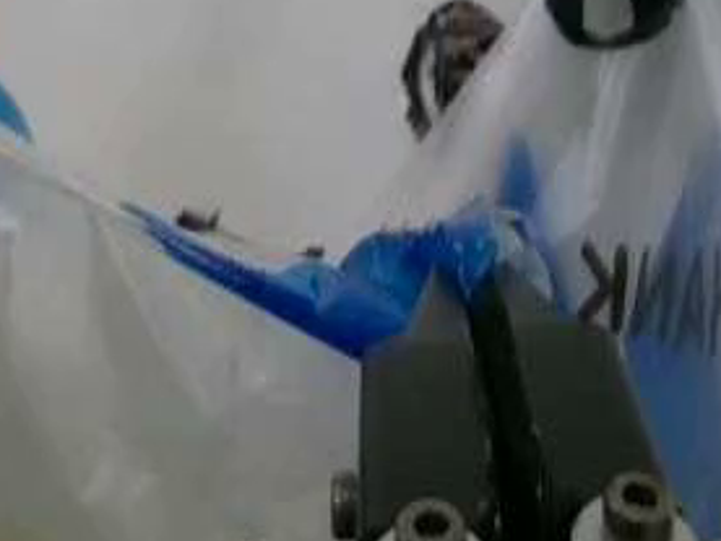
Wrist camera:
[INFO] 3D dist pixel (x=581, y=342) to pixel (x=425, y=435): 0.03 metres
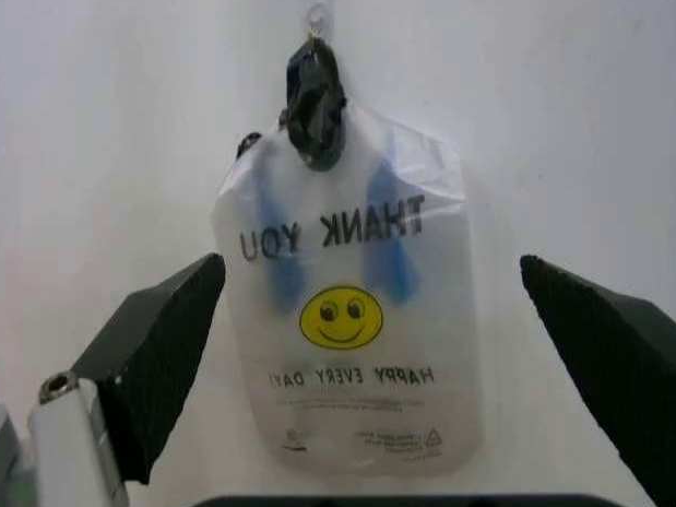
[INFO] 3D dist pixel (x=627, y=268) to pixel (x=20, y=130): 0.91 metres
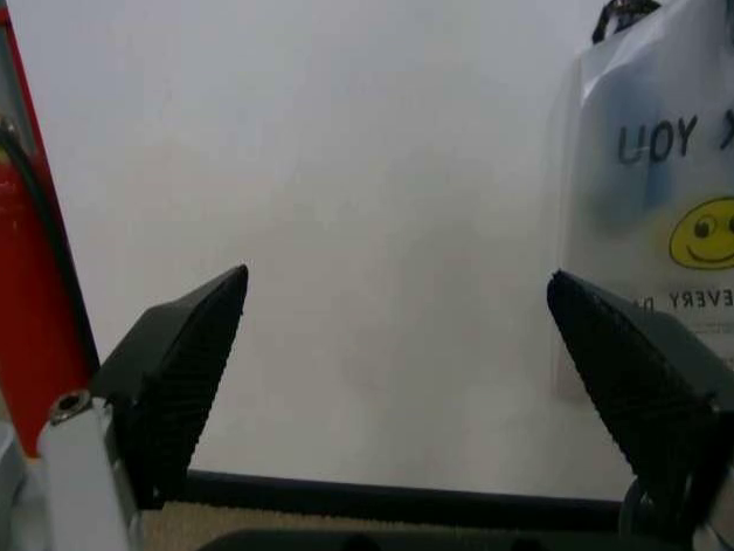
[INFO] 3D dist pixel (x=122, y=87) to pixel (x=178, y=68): 0.08 metres
